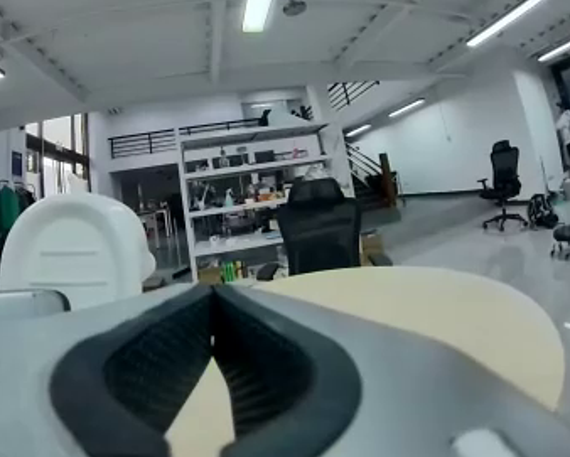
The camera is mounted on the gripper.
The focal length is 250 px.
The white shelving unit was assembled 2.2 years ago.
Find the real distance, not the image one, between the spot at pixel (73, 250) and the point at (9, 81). 3.70 m.
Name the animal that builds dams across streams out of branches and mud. Beavers build dams out of branches and mud.
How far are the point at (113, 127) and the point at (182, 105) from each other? 1.44 m.
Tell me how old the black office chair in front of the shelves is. I can't tell the chair's age from a photo.
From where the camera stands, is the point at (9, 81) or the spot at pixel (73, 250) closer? The spot at pixel (73, 250).
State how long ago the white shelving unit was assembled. The white shelving unit was assembled 2.2 years ago.
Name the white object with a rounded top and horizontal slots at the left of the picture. It looks like the back of a white plastic chair.
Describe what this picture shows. A gripper's dark fingers reach over a pale round table in a bright, high-ceilinged workspace with office chairs, cluttered white shelves and a staircase.
